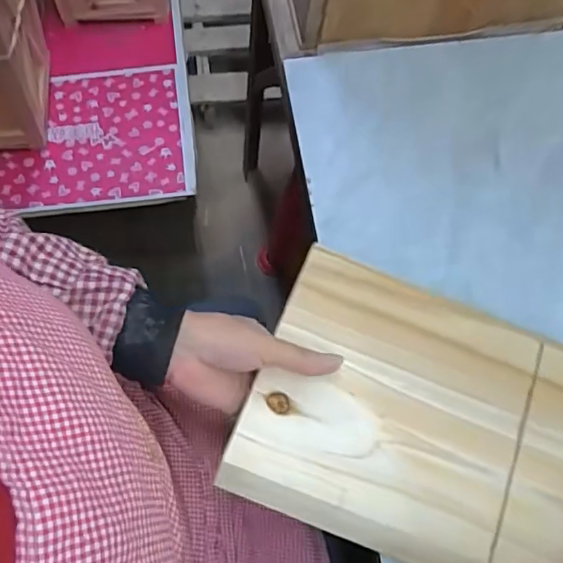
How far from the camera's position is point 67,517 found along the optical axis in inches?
7.60

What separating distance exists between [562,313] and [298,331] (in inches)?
10.24

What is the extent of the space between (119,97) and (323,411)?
0.756 metres

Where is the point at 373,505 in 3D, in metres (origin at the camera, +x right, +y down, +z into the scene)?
(0.065, 0.168, 0.415)

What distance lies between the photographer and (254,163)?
1.482 metres

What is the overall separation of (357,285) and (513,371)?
0.139 metres

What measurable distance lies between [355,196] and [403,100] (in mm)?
129

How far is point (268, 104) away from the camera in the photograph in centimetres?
144.5

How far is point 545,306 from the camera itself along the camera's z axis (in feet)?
1.849

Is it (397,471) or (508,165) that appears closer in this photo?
(397,471)

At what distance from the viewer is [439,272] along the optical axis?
1.866ft

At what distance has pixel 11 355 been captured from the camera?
219mm

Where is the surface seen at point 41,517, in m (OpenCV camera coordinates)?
(-0.089, 0.088, 0.183)

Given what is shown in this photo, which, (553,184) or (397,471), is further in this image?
(553,184)

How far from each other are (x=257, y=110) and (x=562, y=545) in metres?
1.235

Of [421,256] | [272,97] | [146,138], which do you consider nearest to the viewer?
[421,256]

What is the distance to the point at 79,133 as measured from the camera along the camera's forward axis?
3.030 ft

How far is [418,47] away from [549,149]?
0.603 ft

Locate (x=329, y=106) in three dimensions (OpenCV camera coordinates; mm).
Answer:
(44, -185, 612)

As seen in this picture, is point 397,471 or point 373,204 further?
point 373,204

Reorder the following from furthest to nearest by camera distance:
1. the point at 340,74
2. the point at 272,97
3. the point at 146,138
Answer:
the point at 272,97 > the point at 146,138 > the point at 340,74

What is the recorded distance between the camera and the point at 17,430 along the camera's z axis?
0.200 meters

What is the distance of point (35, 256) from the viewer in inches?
14.84
